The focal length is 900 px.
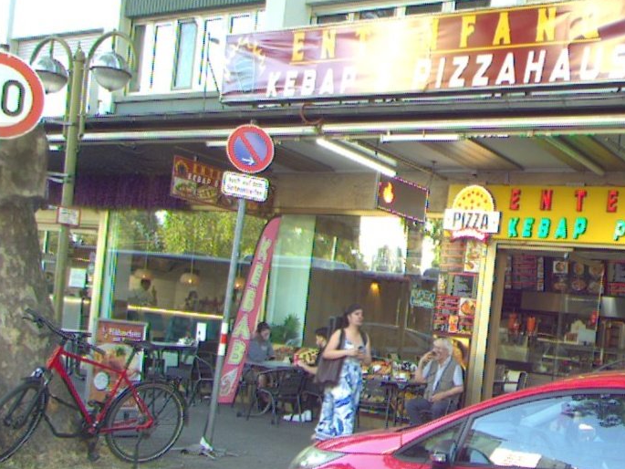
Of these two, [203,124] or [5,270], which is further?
[203,124]

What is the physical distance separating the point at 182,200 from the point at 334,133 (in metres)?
2.93

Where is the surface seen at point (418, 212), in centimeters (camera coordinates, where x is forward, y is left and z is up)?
(1104, -129, 26)

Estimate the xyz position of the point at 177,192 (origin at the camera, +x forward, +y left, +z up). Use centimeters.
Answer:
(1223, 165, 47)

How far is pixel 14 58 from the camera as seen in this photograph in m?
7.15

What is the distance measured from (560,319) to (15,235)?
11489 mm

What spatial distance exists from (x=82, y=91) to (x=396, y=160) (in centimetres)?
356

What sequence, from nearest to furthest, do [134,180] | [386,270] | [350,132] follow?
[350,132], [386,270], [134,180]

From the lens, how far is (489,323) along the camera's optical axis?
1094 centimetres

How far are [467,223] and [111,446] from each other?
17.5 ft

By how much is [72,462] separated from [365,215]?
5.80 meters

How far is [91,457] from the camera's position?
778 cm

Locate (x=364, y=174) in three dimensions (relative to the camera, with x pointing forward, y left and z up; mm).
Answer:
(12520, -736, 775)

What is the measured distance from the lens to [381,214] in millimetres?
12181

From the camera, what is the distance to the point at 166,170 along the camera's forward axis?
14.8m

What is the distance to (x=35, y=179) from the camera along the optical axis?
713cm

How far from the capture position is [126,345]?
9671mm

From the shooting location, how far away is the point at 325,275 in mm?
13703

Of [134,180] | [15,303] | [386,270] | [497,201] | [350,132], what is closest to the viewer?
[15,303]

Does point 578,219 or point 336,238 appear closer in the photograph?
point 578,219

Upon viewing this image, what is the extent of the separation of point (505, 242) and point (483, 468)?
6.92 m

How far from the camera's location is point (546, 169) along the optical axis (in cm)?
1054

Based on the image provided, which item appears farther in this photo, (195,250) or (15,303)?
(195,250)
